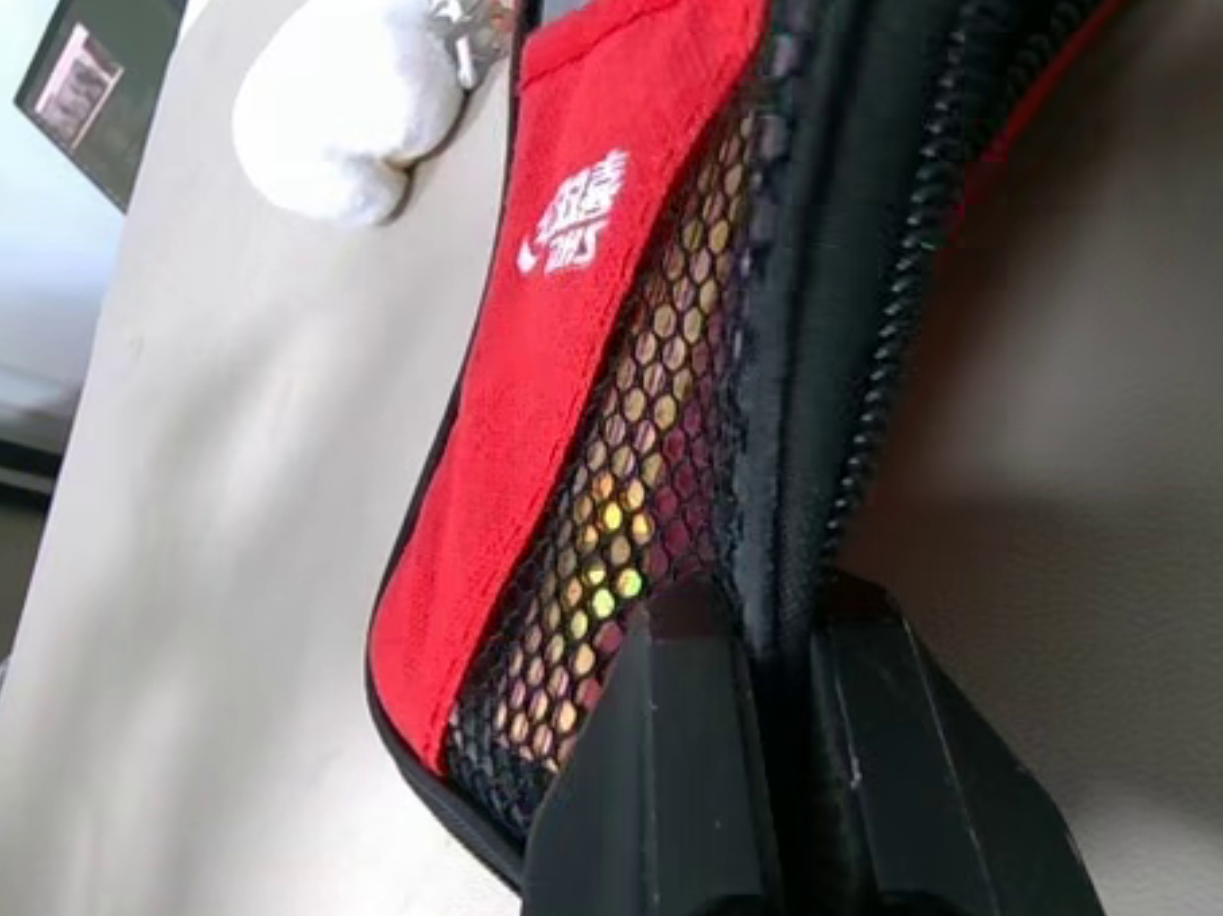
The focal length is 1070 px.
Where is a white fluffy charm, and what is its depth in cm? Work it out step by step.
Position in the image: (348, 95)
Edge pixels: (273, 39), (432, 149)
Size in pixels = √((432 - 273)² + (149 - 39)²) = 193 px
True size ≈ 4.7 cm
Depth = focal length × true size / size in pixels = 1070 × 4.7 / 193 = 26.1 cm
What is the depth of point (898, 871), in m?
0.063
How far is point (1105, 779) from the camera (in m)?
0.099
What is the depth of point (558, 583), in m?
0.125
